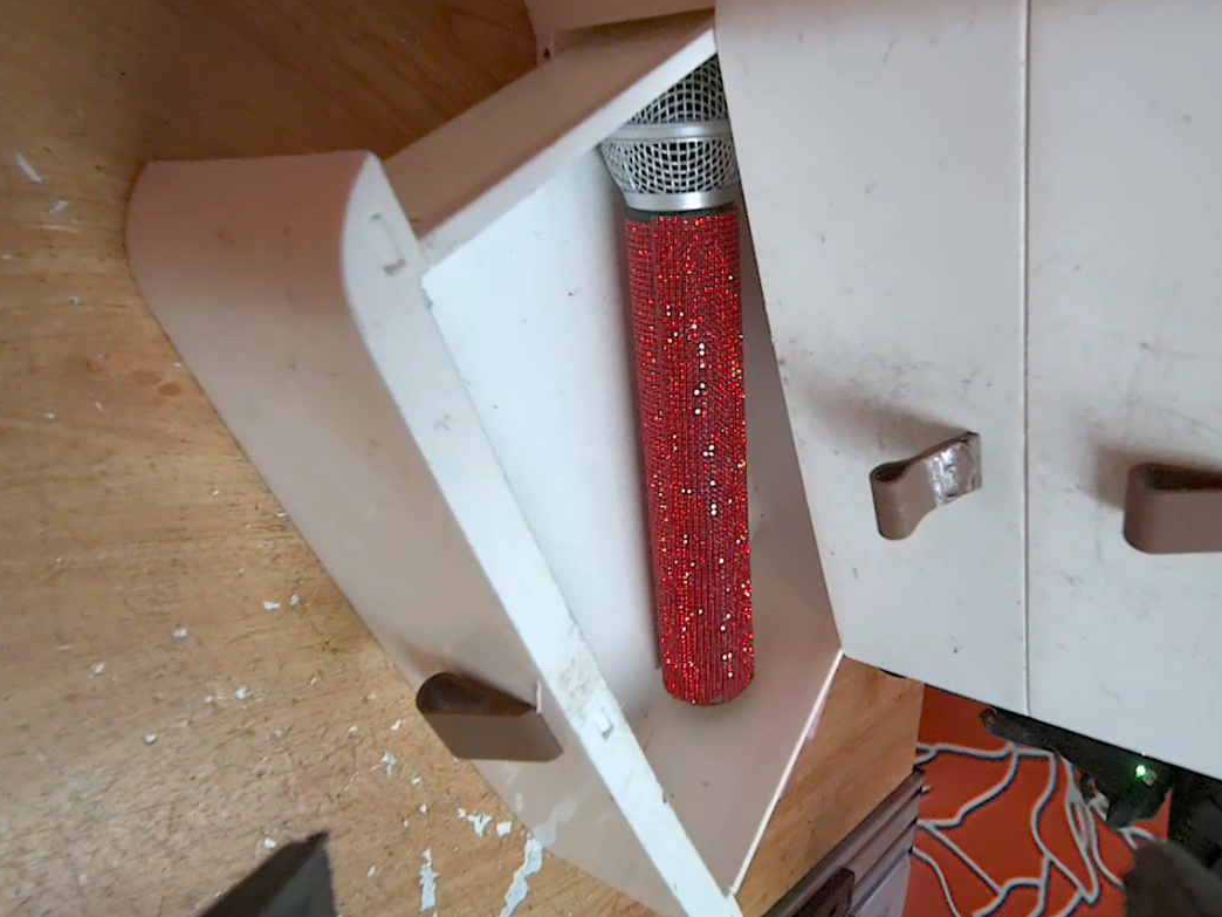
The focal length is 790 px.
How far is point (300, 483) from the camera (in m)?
0.182
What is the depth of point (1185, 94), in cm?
15.5
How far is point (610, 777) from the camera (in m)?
0.204
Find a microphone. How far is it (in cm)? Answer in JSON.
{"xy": [687, 446], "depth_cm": 28.1}
